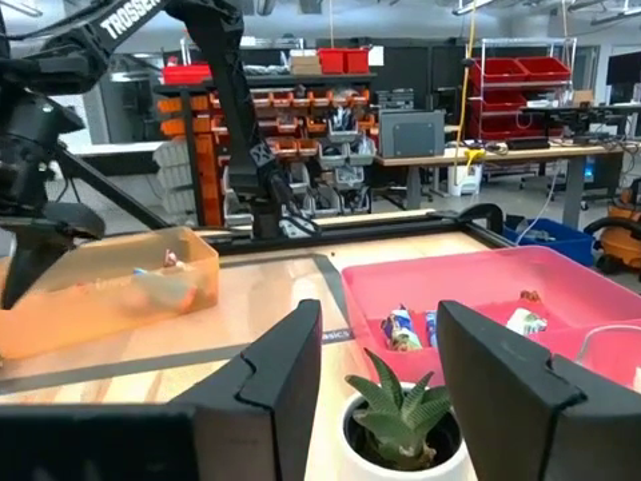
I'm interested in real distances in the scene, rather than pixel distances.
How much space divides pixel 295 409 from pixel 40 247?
16.20 inches

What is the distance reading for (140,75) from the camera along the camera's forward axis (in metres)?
4.359

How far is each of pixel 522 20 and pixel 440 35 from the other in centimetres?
103.2

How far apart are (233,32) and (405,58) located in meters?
4.300

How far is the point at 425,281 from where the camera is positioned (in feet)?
1.665

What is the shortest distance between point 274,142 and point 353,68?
0.579 meters

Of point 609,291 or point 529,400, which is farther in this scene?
point 609,291

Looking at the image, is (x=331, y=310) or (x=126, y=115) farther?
(x=126, y=115)

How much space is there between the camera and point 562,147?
8.627 feet

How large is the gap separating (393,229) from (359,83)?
1730 millimetres

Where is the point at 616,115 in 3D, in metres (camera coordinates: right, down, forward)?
(2.359, -0.996, 3.324)

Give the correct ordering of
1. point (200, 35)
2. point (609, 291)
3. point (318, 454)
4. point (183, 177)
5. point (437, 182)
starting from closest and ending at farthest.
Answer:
point (318, 454), point (609, 291), point (200, 35), point (183, 177), point (437, 182)

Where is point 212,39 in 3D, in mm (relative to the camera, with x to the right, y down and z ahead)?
(-152, -286, 619)

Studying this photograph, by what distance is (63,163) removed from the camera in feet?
2.214

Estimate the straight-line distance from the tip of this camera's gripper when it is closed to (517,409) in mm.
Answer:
45

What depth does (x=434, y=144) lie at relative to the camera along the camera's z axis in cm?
237.9

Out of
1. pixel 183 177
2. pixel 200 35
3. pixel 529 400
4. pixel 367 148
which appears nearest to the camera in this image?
pixel 529 400

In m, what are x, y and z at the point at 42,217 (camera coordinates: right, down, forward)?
(-0.243, -0.020, 0.385)

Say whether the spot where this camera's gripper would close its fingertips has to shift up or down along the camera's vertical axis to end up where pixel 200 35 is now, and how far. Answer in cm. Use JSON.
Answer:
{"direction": "up", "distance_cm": 31.1}

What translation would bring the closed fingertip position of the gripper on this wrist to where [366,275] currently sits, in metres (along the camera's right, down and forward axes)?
(0.038, 0.021, 0.383)

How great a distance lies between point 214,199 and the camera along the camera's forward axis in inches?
104.52

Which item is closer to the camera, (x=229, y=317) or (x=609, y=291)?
(x=609, y=291)

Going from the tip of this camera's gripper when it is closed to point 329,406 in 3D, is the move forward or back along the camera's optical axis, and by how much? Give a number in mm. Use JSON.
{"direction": "forward", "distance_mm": 259}

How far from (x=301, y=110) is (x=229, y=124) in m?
1.694

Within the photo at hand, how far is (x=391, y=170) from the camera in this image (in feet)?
9.260

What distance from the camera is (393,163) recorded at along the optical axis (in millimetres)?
2339

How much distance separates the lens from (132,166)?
14.062ft
